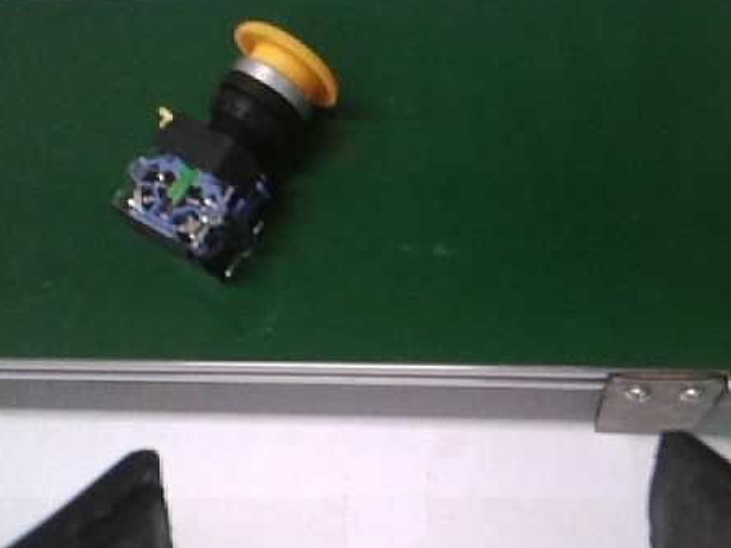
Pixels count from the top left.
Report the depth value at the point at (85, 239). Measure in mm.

287 mm, roughly.

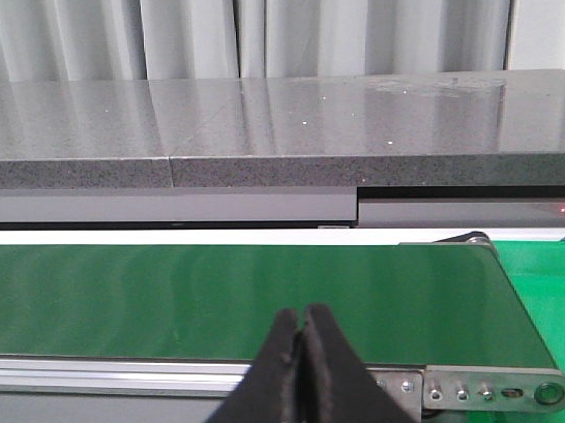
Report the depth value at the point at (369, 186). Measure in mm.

592 mm, roughly.

